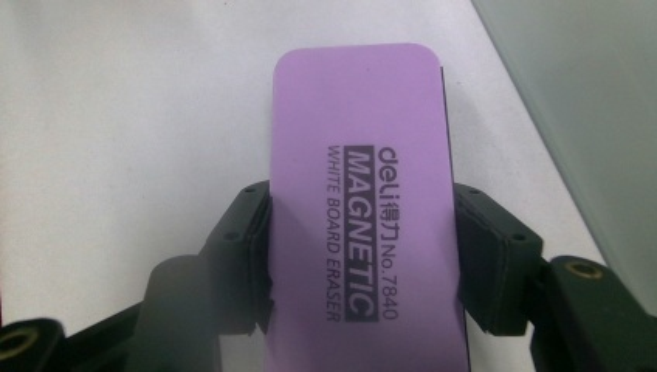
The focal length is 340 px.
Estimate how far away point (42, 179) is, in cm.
13.1
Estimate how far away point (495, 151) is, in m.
0.118
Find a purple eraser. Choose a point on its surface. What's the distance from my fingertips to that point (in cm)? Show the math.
Where the fingertips would meet: pixel (354, 211), depth ≈ 11.2 cm
Purple eraser: pixel (368, 313), depth ≈ 7.2 cm
Forward = object depth − fingertip depth = 7.2 − 11.2 = -4.0 cm
Right of the fingertips ≈ 0.0 cm
Down from the fingertips ≈ 1.9 cm
Total distance = √(forward² + right² + down²) = √((-4.0)² + 0.0² + 1.9²) = 4.4 cm
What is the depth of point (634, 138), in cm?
9.4
